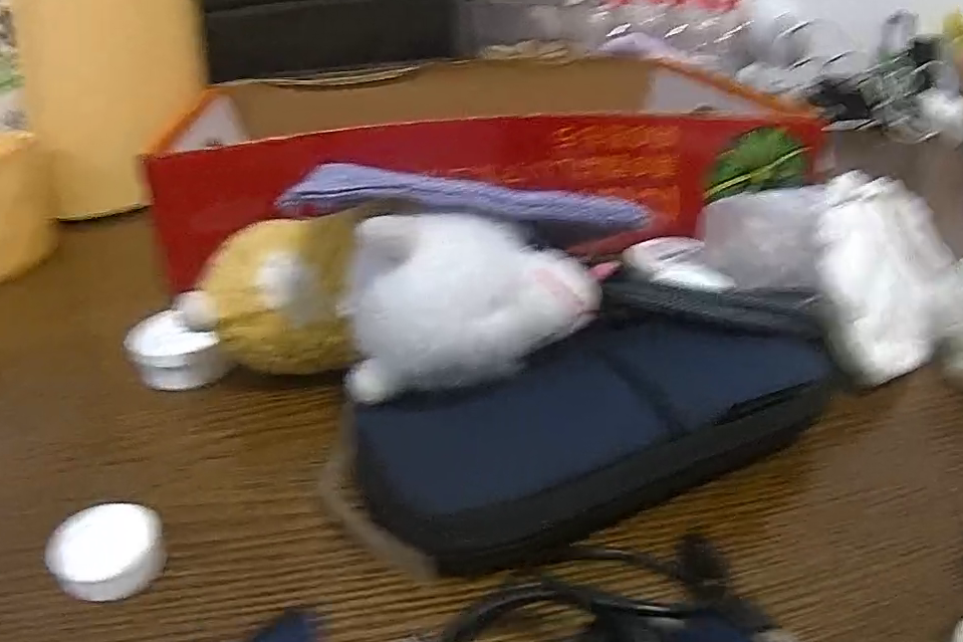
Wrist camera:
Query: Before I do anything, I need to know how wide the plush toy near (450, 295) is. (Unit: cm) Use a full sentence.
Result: The true width of the plush toy near (450, 295) is 4.2cm.
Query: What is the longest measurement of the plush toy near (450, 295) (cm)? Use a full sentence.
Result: Physically, the plush toy near (450, 295) is about 6.5cm in length.
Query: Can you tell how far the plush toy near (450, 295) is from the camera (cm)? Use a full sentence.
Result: The distance from the camera to the plush toy near (450, 295) is 17.5cm.
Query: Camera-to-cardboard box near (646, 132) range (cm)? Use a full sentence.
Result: The camera's distance to the cardboard box near (646, 132) comes out to 31.7cm.
